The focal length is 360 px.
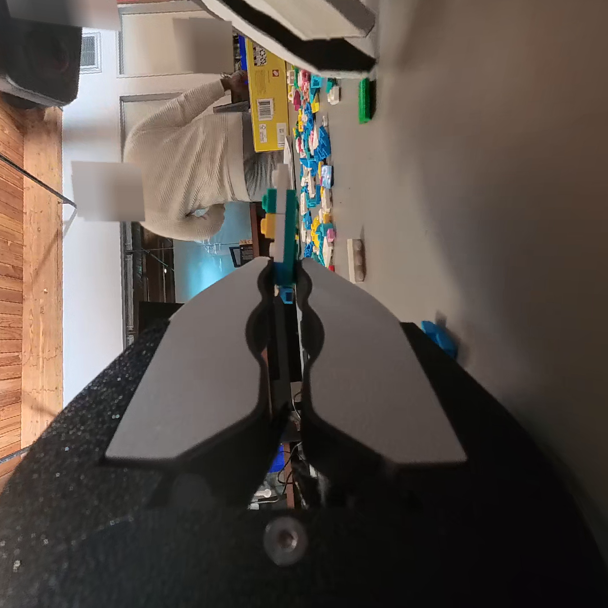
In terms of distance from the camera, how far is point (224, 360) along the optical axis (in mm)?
83

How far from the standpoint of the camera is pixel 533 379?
77mm

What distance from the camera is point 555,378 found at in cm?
7.1

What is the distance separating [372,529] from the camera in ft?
0.174

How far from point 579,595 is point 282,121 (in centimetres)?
64.4

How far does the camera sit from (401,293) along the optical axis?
146 millimetres

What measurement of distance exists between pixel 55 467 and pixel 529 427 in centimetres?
9.1

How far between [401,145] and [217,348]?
0.099 meters

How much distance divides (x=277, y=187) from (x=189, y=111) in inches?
59.57

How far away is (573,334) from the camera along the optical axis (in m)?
0.066

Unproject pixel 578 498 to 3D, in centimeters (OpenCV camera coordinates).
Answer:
(4.7, 3.3, 6.9)

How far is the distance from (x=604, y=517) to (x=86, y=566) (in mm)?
78

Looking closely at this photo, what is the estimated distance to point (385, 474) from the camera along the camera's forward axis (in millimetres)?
65

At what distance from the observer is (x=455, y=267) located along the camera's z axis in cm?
10.2

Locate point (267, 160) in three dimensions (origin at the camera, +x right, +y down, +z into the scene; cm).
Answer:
(-14.6, -53.9, 131.6)

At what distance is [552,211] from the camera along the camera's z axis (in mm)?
67

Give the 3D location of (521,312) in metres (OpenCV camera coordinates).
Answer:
(0.044, 0.001, 0.078)

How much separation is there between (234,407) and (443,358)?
4.9 cm
